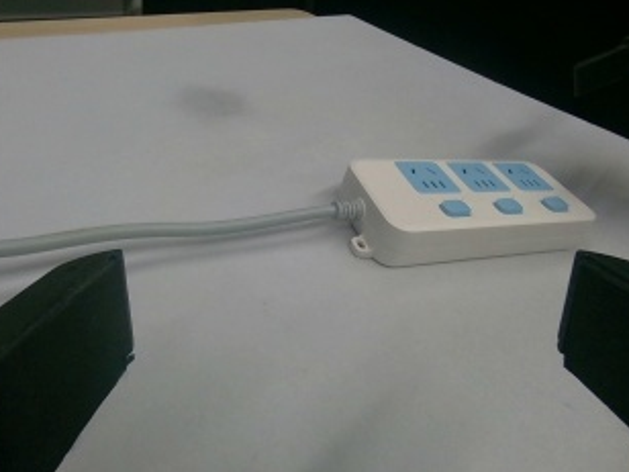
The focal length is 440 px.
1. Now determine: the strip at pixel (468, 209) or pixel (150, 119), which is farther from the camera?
pixel (150, 119)
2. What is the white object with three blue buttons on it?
A power strip
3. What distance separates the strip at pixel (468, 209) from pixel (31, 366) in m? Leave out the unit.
0.25
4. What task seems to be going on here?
Reaching for a power strip, perhaps to grasp it
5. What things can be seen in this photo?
A white and blue power strip with its cord lies on a pale tabletop, between two dark gripper fingers.
